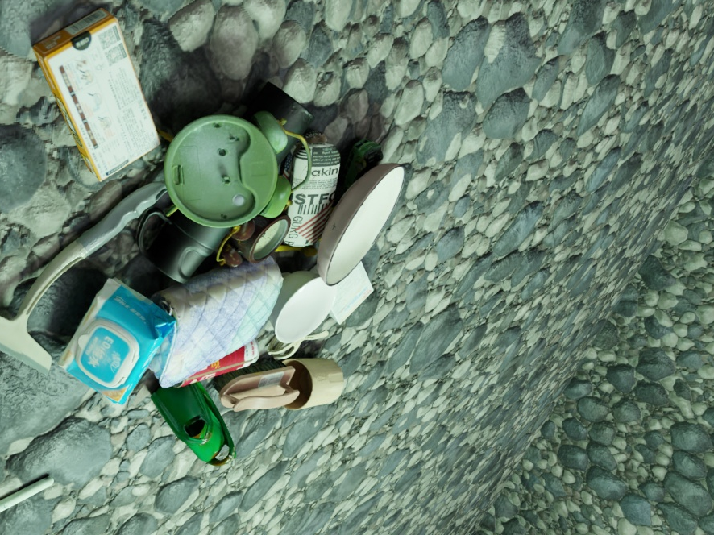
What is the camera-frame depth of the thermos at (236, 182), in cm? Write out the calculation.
Opposite edges: (266, 83), (198, 273)
Physical span parallel to the image plane ≈ 22.9 cm
Apparent span = √((266 − 198)² + (273 − 83)²) = 202 px
Focal length ≈ 740 px
Distance = focal length × physical span ÷ apparent span = 740 × 22.9 ÷ 202 = 83.9 cm
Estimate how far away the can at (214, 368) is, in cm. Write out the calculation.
Opposite edges: (178, 386), (256, 343)
Physical span parallel to the image plane ≈ 12.4 cm
Apparent span = √((256 − 178)² + (386 − 343)²) = 89 px
Distance = focal length × physical span ÷ apparent span = 740 × 12.4 ÷ 89 = 103.1 cm
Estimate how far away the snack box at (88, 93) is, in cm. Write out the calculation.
Opposite edges: (69, 25), (133, 162)
Physical span parallel to the image plane ≈ 14.2 cm
Apparent span = √((133 − 69)² + (162 − 25)²) = 151 px
Distance = focal length × physical span ÷ apparent span = 740 × 14.2 ÷ 151 = 69.6 cm
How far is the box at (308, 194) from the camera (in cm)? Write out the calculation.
Opposite edges: (314, 141), (307, 246)
Physical span parallel to the image plane ≈ 13.7 cm
Apparent span = √((314 − 307)² + (246 − 141)²) = 105 px
Distance = focal length × physical span ÷ apparent span = 740 × 13.7 ÷ 105 = 96.6 cm
